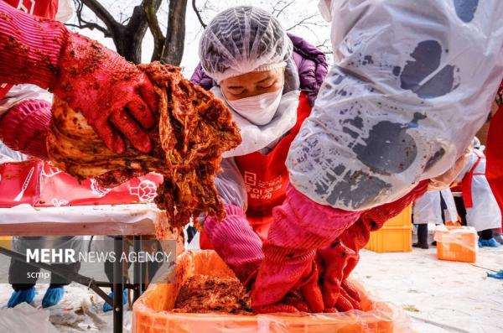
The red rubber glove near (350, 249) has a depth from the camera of 110.3cm.
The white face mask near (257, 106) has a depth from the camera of 144.1cm.
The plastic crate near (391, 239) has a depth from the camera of 344.9cm.
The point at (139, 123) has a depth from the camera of 83.0cm.
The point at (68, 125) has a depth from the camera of 84.1cm.
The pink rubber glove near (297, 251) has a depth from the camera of 99.3cm.
